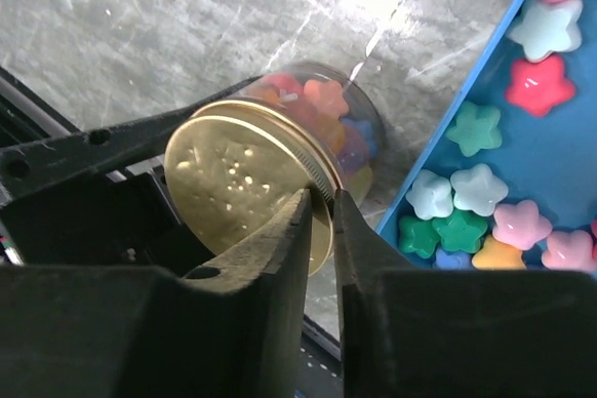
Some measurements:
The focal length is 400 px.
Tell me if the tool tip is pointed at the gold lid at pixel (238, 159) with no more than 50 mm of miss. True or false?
True
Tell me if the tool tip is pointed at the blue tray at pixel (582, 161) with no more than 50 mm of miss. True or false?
False
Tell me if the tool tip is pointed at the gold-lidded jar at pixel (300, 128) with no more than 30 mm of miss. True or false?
True
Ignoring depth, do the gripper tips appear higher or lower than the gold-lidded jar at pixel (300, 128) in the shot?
Lower
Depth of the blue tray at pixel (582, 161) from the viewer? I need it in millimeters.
161 mm
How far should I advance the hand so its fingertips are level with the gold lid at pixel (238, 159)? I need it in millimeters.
14 mm
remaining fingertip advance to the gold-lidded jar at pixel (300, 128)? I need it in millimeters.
20 mm
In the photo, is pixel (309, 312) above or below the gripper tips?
Below
